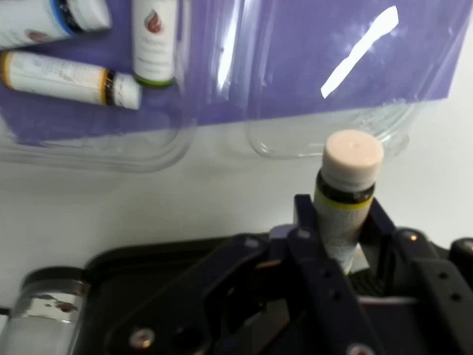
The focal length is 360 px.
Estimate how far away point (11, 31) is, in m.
0.19
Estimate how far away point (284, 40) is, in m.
0.23
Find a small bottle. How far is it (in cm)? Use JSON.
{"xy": [39, 74], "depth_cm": 21.3}
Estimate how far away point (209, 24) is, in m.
0.22
